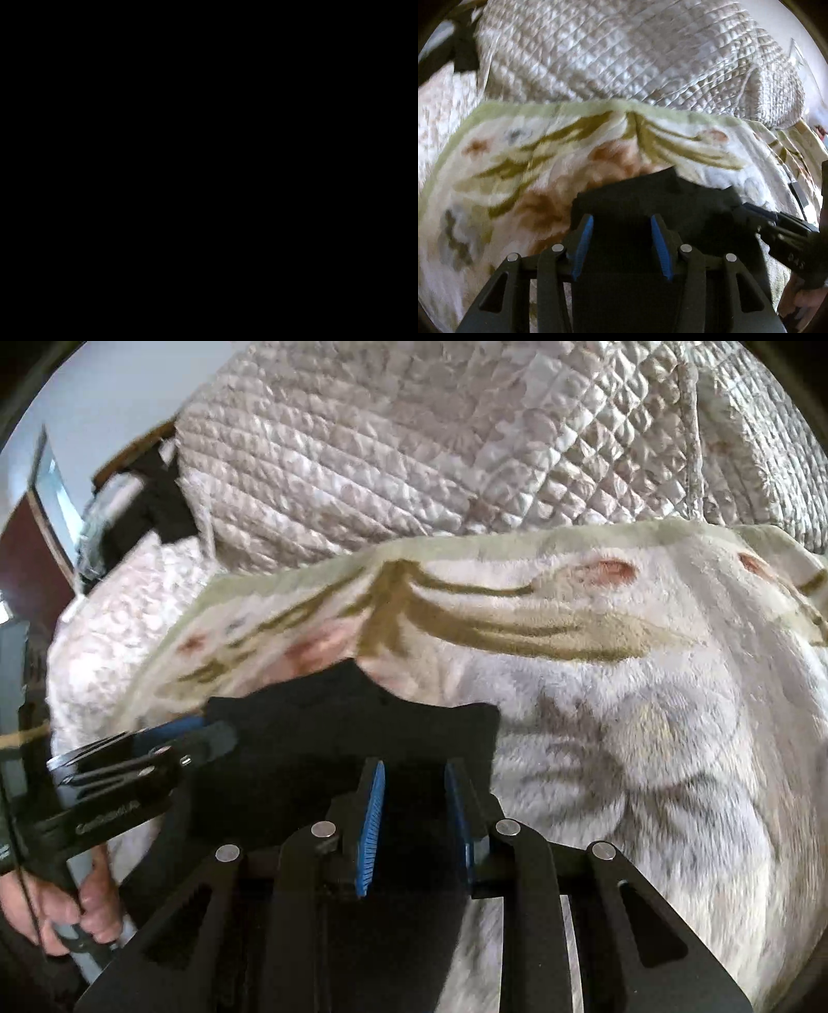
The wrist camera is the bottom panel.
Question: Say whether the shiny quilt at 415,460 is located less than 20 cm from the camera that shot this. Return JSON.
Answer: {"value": false}

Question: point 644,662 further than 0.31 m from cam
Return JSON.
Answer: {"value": false}

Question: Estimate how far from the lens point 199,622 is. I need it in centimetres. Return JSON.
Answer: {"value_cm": 40.2}

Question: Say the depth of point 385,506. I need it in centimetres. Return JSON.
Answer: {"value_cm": 37.0}

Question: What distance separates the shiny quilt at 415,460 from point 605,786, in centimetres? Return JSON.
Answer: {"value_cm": 39.8}

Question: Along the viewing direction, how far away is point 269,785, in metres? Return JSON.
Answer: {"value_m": 0.140}

